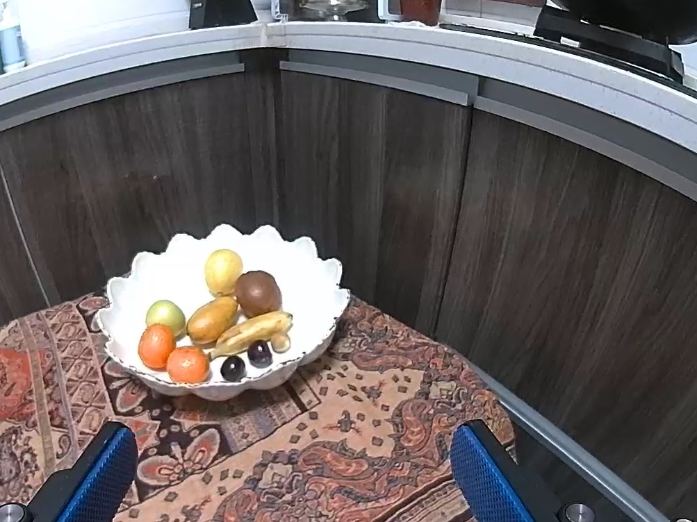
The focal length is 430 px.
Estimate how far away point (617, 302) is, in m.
0.319
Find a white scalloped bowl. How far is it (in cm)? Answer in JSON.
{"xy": [315, 298], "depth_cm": 51.4}
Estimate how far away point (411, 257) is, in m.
0.540
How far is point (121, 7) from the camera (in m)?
0.845
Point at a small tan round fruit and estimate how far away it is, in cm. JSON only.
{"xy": [223, 269], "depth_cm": 54.0}
